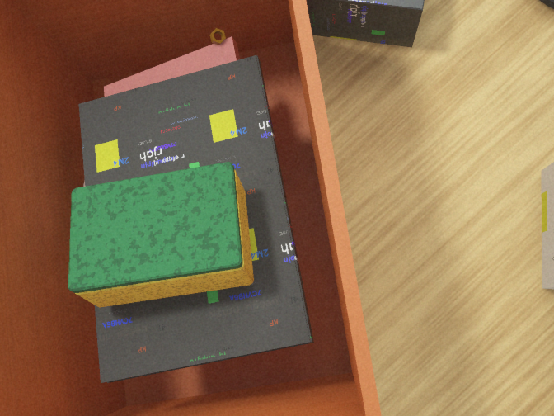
Question: How far off is the spot at (509, 191) from whoever took this picture? In mm, please.
Answer: 494

Question: please estimate depth for the book at (185, 139)
In mm, please.
Answer: 396

Question: What's the distance from my viewpoint to the sponge at (160, 236)? In mm, please.
Answer: 330

Question: What's the depth of the spot at (105, 273) in this frame? In mm, please.
Answer: 326

